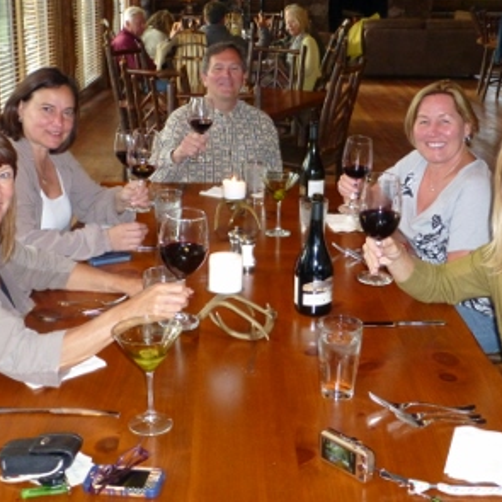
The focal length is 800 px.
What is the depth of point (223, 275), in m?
1.772
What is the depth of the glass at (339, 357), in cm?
158.5
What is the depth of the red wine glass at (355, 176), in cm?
264.6
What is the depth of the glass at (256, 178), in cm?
285.1
